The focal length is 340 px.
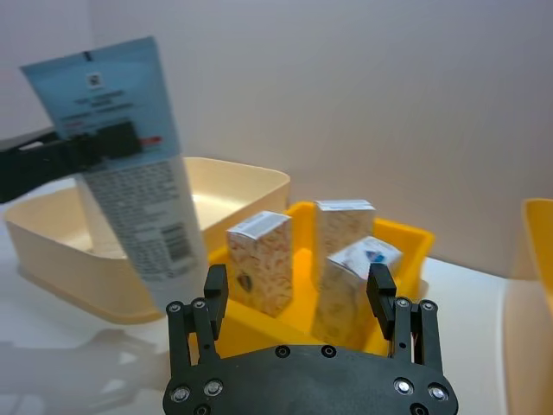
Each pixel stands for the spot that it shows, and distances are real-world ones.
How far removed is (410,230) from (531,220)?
0.430 ft

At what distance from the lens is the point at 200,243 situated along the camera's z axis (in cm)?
23.9

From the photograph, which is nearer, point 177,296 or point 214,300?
point 214,300

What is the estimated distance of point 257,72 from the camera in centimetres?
54.7

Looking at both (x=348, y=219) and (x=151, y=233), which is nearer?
(x=151, y=233)

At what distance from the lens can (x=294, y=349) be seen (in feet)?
0.399

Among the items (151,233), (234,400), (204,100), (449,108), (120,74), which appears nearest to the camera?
(234,400)

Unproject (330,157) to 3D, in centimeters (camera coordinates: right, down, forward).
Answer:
(8.1, -7.7, 52.5)

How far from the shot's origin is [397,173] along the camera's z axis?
1.570ft

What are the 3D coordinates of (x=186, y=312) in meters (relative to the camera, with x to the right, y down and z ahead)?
(-0.039, 0.045, 0.145)

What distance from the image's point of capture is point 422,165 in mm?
457

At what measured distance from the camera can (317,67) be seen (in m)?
0.492

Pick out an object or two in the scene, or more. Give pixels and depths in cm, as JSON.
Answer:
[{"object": "cartons", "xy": [259, 272], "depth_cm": 30.9}]

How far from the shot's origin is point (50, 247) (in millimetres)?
350

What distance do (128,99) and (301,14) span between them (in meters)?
0.387

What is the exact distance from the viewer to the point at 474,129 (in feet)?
1.350

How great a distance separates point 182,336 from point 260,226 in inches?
7.29

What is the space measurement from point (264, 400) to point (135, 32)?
749 mm
